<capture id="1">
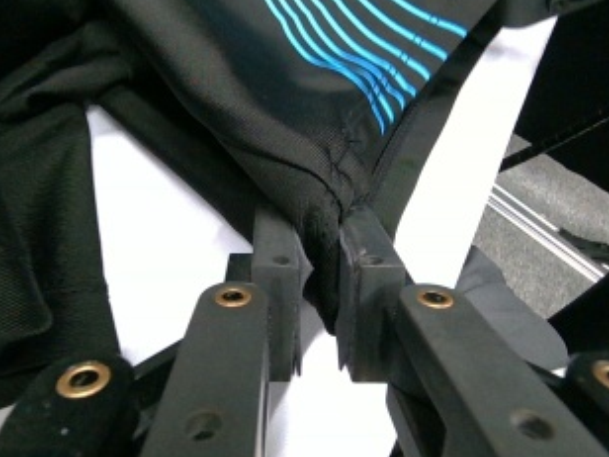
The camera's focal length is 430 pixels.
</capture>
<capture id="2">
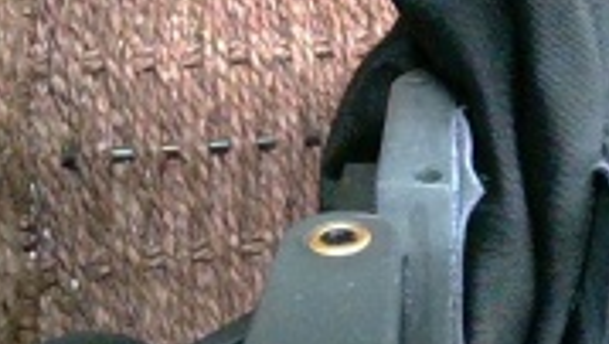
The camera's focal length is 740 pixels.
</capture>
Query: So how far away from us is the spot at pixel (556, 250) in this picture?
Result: 8.5 centimetres
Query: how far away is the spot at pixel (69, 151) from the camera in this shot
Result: 19.8 centimetres
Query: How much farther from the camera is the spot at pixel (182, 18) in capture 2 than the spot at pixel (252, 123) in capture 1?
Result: 10.6 centimetres
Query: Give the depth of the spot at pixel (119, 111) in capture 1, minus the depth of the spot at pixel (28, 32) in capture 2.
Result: -7.8 centimetres
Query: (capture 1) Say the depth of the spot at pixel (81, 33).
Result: 12.3 centimetres
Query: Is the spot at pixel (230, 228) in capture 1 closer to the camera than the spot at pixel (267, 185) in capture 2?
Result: yes
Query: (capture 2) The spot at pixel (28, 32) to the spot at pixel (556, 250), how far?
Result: 15.7 centimetres
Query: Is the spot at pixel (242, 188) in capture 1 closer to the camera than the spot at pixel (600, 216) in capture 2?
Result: no
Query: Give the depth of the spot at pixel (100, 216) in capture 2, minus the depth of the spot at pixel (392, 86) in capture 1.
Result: 4.1 centimetres
